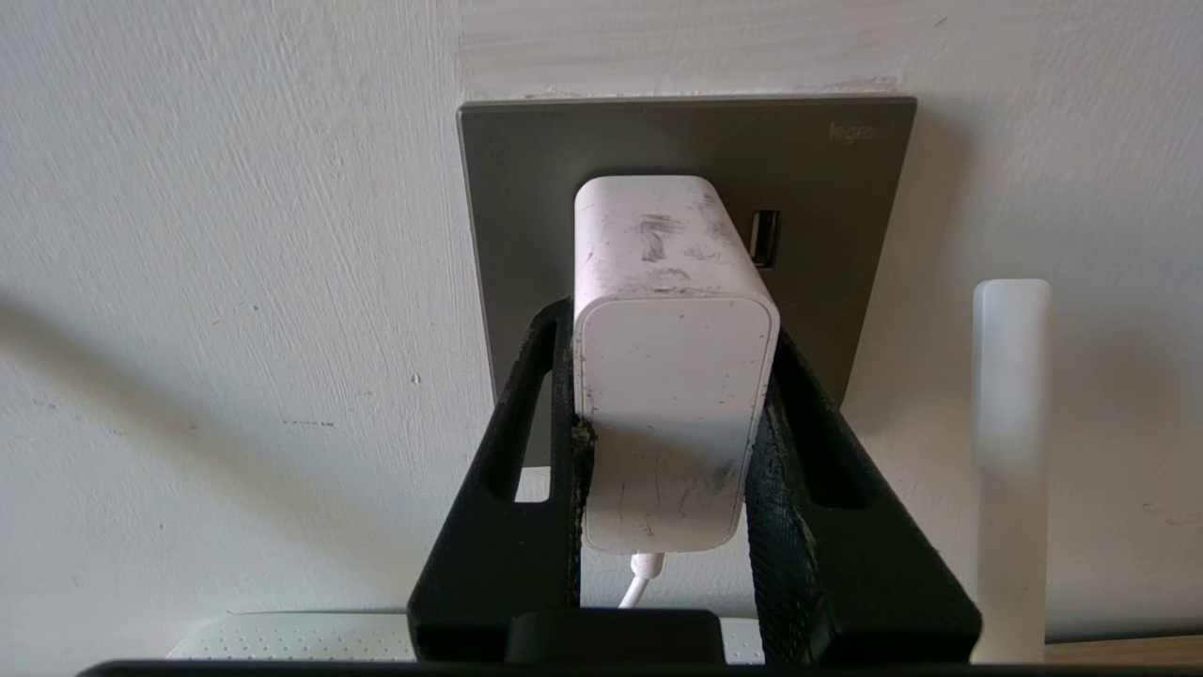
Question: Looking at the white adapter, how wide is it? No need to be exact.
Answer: Maybe 0.03 m.

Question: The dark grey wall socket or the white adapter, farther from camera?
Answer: The dark grey wall socket lies farther out.

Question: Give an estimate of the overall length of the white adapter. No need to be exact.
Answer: Probably 0.07 m.

